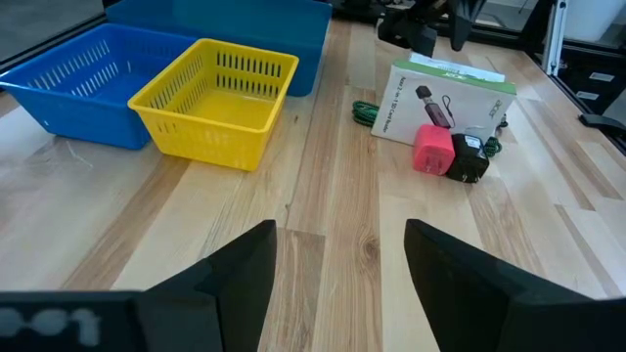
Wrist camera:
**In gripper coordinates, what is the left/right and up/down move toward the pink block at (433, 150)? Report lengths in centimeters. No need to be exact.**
10 centimeters right and 2 centimeters down

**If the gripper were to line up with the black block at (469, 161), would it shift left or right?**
Right

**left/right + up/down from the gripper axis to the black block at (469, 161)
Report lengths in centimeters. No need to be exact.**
13 centimeters right and 3 centimeters down

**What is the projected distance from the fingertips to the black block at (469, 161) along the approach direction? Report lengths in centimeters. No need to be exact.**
19 centimeters

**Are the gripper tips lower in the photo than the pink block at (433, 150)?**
Yes

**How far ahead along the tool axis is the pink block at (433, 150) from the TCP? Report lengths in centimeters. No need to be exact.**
19 centimeters

